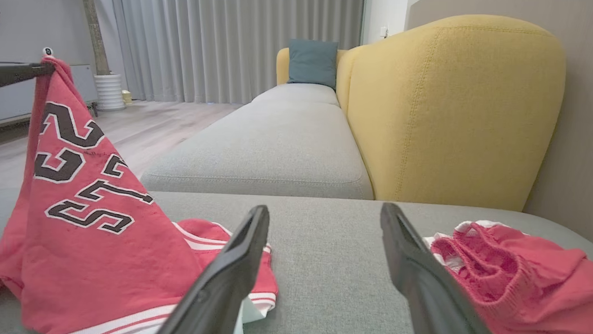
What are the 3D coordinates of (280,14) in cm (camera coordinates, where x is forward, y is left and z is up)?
(343.1, 17.8, 179.0)

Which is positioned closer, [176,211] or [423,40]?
[176,211]

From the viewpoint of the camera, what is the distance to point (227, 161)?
0.674 metres

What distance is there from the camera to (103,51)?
10.272ft

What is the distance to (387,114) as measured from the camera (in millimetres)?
607

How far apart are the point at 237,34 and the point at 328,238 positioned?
3.700m

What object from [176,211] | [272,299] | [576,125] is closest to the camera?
[272,299]

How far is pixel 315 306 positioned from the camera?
9.13 inches

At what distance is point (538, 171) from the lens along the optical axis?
531 mm

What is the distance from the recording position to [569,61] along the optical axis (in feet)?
1.608

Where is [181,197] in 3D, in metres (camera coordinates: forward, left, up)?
(0.450, 0.180, -0.050)

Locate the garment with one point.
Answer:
(90, 236)

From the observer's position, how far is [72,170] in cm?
28.7

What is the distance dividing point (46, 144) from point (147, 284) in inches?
7.23

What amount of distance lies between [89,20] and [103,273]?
369.4 cm

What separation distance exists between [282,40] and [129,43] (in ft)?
6.228

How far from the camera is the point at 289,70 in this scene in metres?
2.714

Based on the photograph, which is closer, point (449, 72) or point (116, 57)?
point (449, 72)

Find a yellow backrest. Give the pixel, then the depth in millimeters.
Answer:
[450, 112], 487 millimeters
